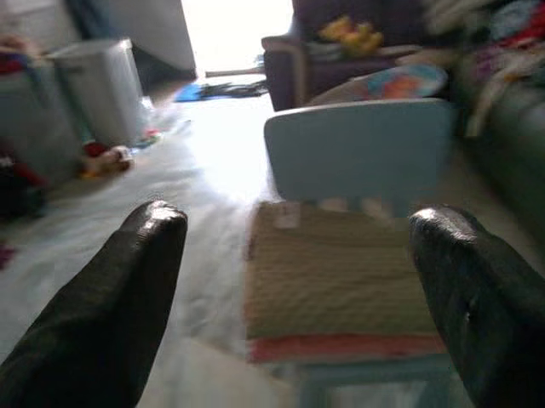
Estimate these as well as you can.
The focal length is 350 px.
Where along the depth axis is the pillow at (341, 280), counting from the camera? Roughly is fine.
624 mm

Where along the depth axis is the point at (515, 285), counting from the camera? Roughly is fine.
63 mm

Where along the depth axis is the point at (266, 392), counting from the camera? Roughly is fine.
889 mm

Where along the depth axis is the point at (364, 301), counting from the camera? Roughly is fine.
595 mm

Where along the depth axis is the point at (257, 230), counting from the camera? Roughly is fine.
713 mm

